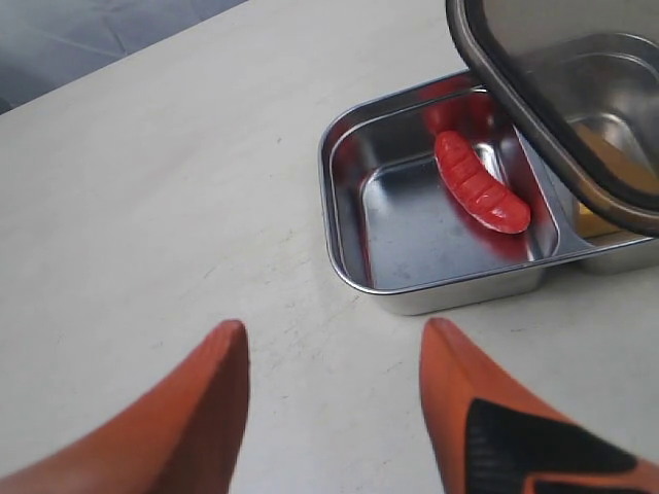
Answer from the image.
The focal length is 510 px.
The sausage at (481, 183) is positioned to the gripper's right.
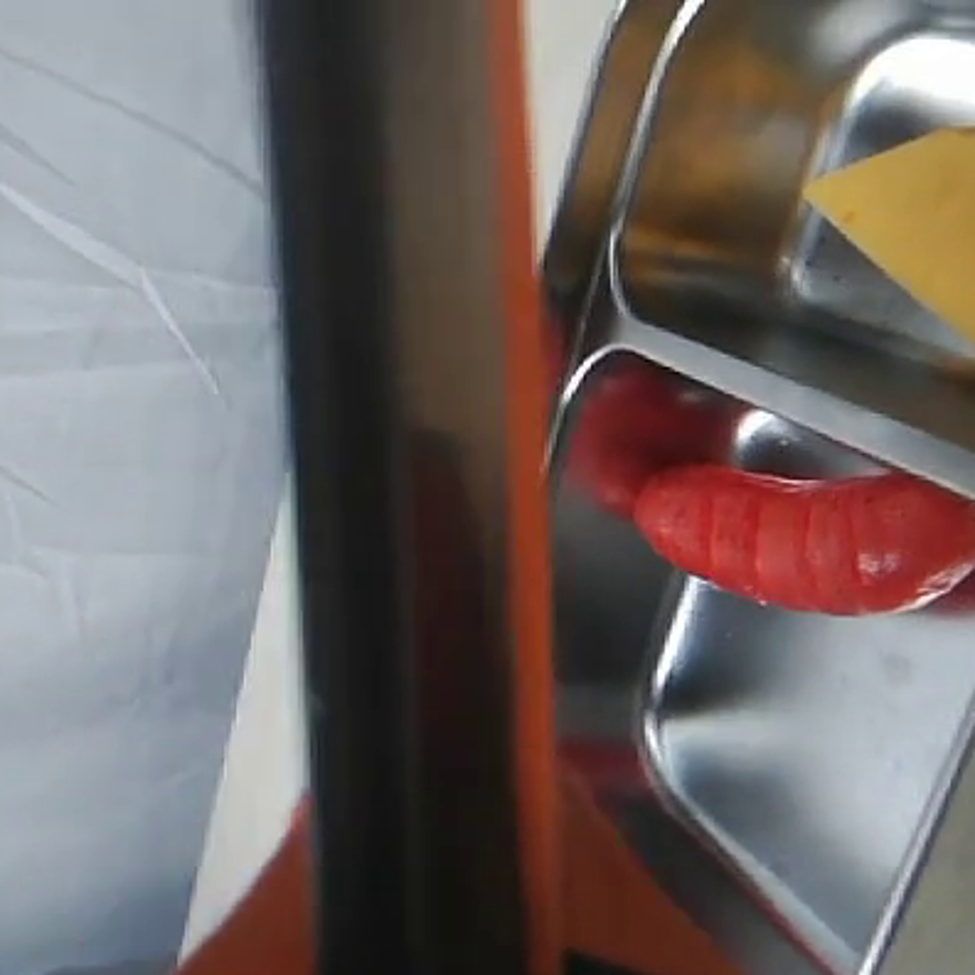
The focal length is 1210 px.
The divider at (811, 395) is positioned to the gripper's right.
